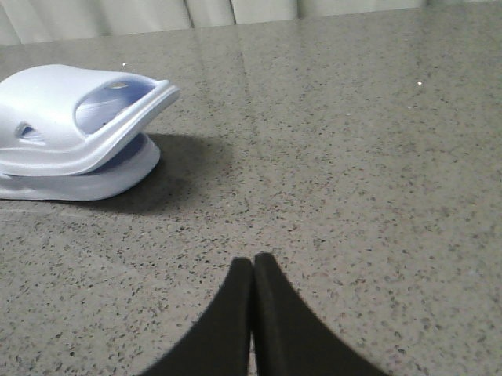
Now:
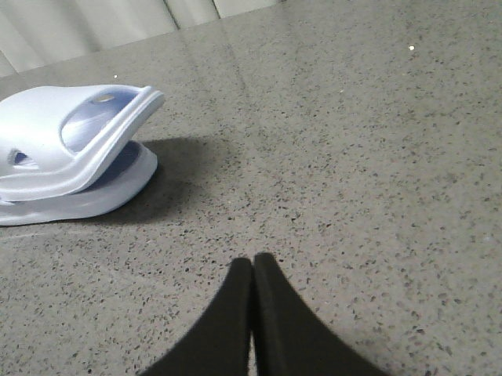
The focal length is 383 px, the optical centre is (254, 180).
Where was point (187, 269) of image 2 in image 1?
[180, 266]
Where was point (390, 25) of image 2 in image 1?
[400, 58]
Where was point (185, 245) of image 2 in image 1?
[180, 242]
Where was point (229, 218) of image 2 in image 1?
[226, 221]
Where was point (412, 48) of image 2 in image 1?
[420, 83]
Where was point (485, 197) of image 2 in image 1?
[474, 234]
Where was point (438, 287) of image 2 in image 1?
[421, 311]
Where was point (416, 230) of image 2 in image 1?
[407, 256]
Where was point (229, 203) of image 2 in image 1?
[228, 206]
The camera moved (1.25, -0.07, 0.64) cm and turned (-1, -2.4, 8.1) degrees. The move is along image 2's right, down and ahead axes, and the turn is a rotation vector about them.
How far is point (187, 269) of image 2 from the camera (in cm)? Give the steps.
In image 1: (180, 266)
Lens distortion: small
Without the rotation = (180, 266) rotated by (1, 2.4, -8.1) degrees = (209, 267)
Parallax in x = 209 - 187 = 22 px
Pixels from centre = 209 - 254 = -45 px
Depth = (focal length * move right - pixels from centre * move ahead) / parallax = (383 * 1.25 - (-45) * 0.64) / 22 = (478.75 - (-28.8)) / 22 = 507.55 / 22 = 23.1 cm
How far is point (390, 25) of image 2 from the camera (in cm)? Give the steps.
In image 1: (400, 58)
Lens distortion: small
Without the rotation = (400, 58) rotated by (1, 2.4, -8.1) degrees = (400, 28)
Parallax in x = 400 - 390 = 10 px
Pixels from centre = 400 - 254 = 146 px
Depth = (focal length * move right - pixels from centre * move ahead) / parallax = (383 * 1.25 - 146 * 0.64) / 10 = (478.75 - 93.44) / 10 = 385.31 / 10 = 38.5 cm
